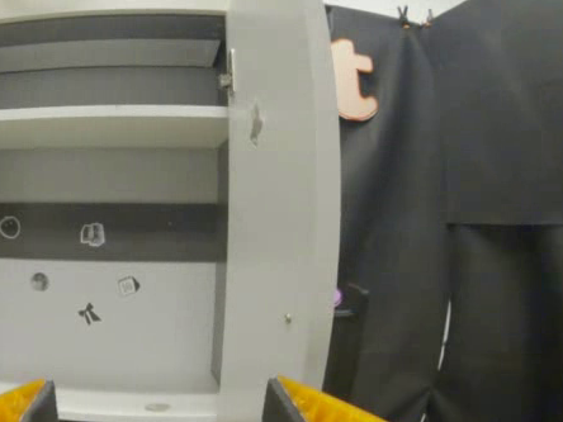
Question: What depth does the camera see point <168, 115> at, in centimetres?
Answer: about 43.9 cm

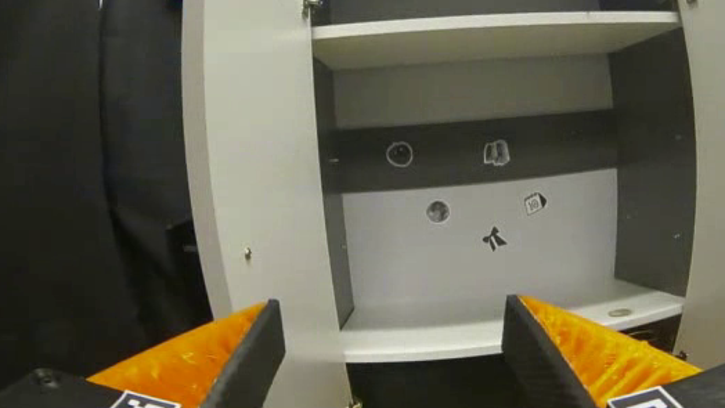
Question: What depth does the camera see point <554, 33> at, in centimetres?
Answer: about 45.7 cm

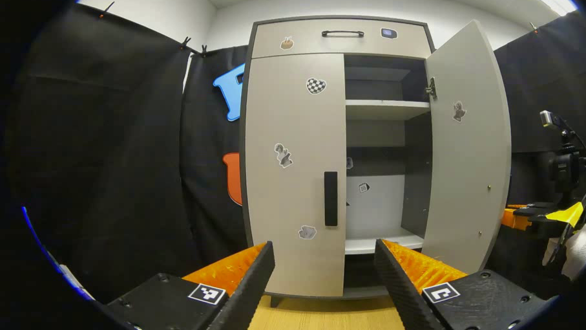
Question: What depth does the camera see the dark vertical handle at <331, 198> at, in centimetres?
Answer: about 44.7 cm

